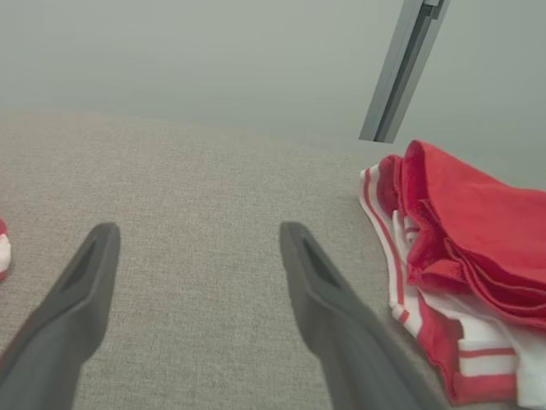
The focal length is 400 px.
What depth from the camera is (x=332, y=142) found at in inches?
17.90

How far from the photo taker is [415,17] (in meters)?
0.678

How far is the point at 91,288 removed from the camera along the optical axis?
0.245 feet

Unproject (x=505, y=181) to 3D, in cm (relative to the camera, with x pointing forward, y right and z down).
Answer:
(43.1, 22.5, -2.3)

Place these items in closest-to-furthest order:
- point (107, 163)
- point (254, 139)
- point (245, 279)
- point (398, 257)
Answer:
1. point (245, 279)
2. point (398, 257)
3. point (107, 163)
4. point (254, 139)

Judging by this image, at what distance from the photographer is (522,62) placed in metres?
0.726

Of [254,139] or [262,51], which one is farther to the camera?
[262,51]

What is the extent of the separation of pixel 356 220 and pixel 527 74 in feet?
1.991

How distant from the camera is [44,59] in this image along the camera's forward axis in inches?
25.47

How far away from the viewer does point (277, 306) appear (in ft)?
0.751

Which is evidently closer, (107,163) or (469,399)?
(469,399)

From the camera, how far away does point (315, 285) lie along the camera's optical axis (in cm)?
8.6

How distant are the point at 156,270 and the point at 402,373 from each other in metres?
0.186

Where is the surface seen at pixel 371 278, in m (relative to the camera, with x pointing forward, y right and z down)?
(0.261, 0.060, 0.045)

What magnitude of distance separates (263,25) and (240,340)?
576mm

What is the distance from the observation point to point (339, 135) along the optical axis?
2.547ft

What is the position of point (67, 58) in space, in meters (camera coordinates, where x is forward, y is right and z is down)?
(0.650, -0.352, -0.254)

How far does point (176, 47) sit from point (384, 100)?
37.5 cm

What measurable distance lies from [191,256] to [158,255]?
2.1cm

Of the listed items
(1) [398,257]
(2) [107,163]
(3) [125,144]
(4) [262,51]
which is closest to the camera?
(1) [398,257]

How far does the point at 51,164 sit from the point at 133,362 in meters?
0.199

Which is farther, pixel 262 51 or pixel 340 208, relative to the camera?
pixel 262 51

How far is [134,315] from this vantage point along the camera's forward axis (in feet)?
0.668
